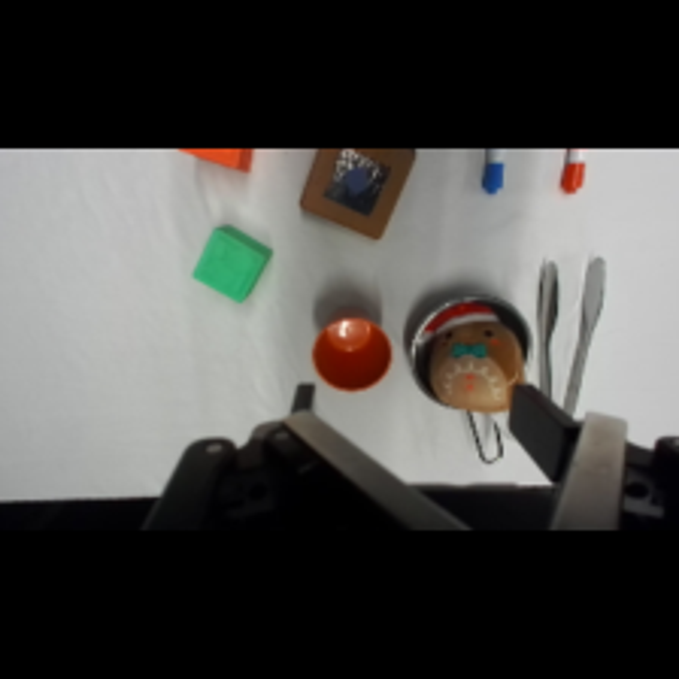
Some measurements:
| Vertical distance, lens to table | 0.43 meters |
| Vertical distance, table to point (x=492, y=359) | 0.08 meters |
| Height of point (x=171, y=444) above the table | 0.00 meters |
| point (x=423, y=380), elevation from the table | 0.03 meters |
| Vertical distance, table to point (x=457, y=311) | 0.04 meters |
